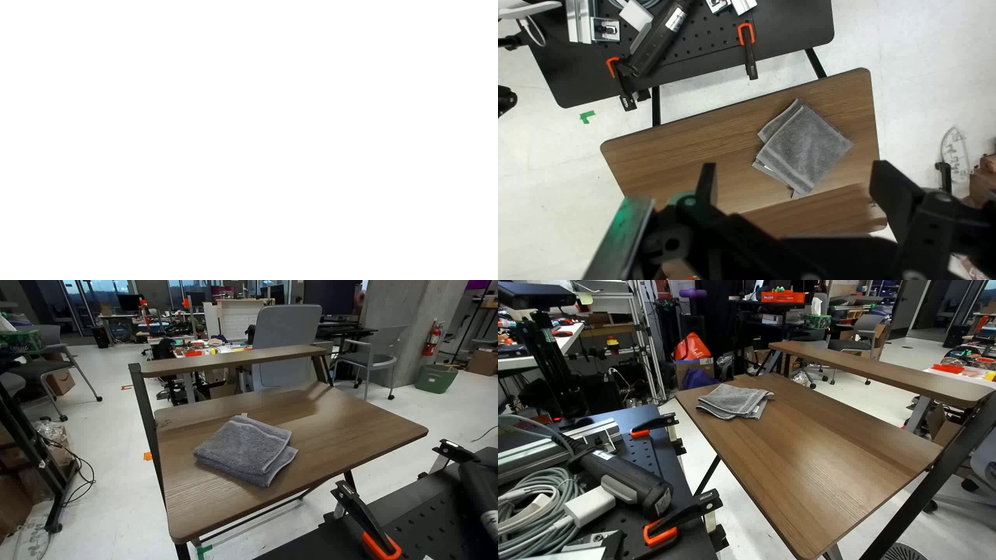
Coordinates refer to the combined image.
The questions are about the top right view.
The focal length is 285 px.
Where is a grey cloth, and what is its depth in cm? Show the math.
Position in the image: (805, 147)
Edges: (771, 177), (823, 119)
Size in the image = √((823 − 771)² + (177 − 119)²) = 78 px
True size ≈ 18.7 cm
Depth = focal length × true size / size in the image = 285 × 18.7 / 78 = 68.3 cm
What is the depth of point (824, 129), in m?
0.66
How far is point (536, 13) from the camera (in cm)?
54.8
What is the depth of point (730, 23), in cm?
57.1
